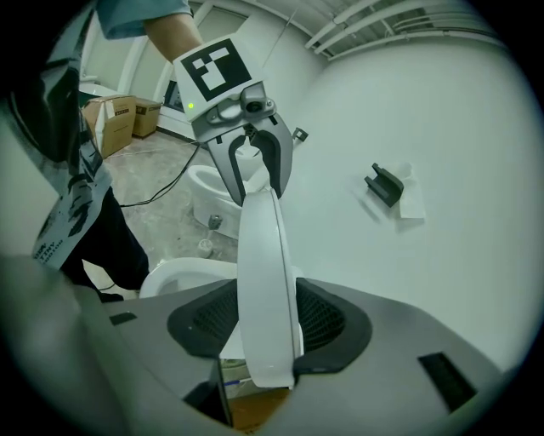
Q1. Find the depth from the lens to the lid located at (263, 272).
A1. 9.4 centimeters.

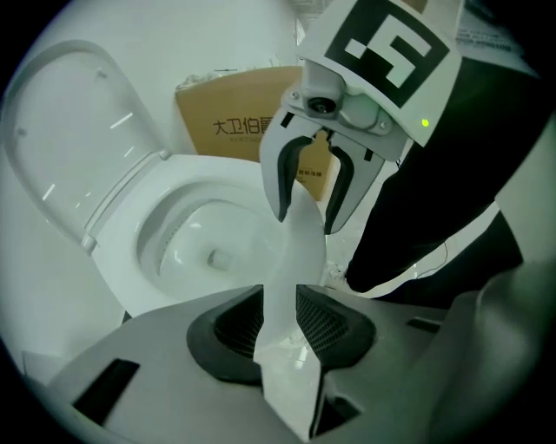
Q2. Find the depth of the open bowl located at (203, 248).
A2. 39.7 centimeters.

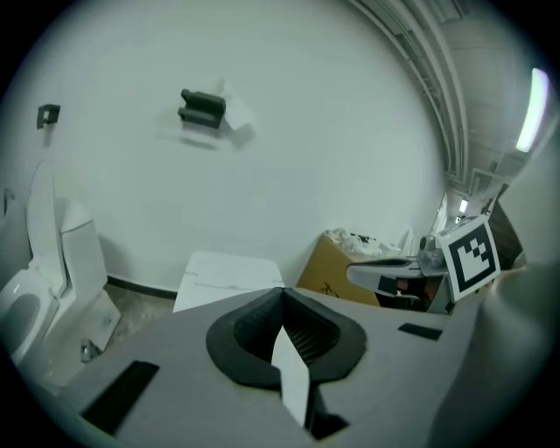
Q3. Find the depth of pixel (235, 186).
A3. 55.4 centimeters.

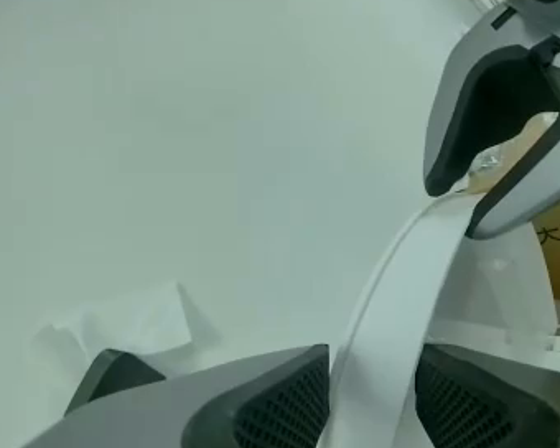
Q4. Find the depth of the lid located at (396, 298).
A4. 8.9 centimeters.

